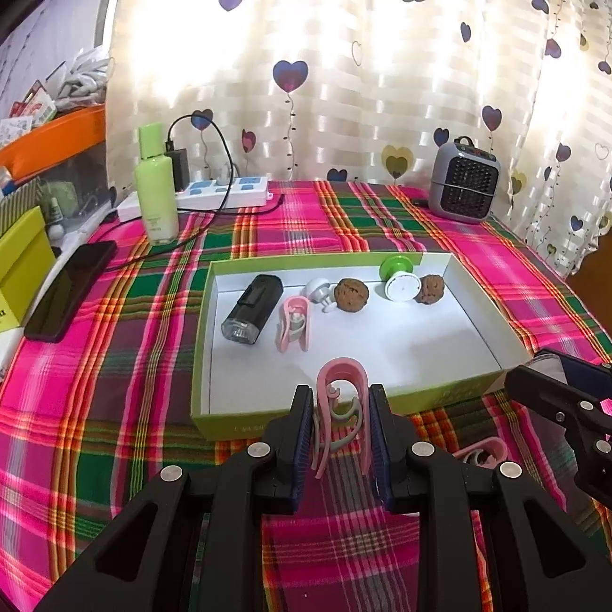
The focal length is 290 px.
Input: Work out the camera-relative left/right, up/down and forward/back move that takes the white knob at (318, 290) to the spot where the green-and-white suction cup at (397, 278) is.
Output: 2.7 inches to the right, 0.5 inches up, 0.3 inches forward
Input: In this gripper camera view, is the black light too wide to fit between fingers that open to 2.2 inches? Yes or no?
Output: no
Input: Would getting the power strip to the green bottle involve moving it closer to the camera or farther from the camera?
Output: closer
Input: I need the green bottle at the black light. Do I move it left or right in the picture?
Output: right
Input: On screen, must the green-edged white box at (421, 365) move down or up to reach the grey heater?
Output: up
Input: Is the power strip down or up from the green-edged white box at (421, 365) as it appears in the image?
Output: up
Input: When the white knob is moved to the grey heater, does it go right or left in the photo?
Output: right
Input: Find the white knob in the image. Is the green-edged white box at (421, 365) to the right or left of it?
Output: right
